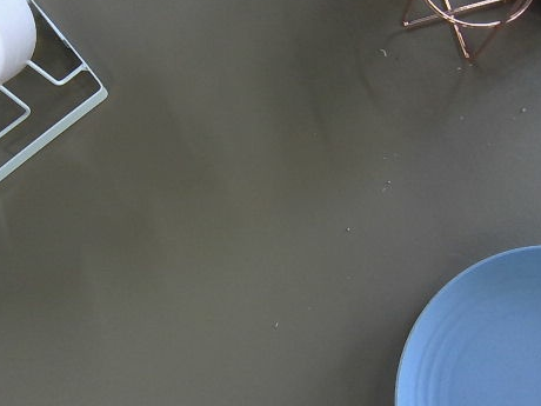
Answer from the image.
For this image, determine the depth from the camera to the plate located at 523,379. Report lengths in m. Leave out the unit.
0.398
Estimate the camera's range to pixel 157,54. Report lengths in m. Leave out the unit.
0.452
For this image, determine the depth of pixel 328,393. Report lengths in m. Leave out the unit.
0.400
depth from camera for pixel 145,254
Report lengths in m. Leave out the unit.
0.420
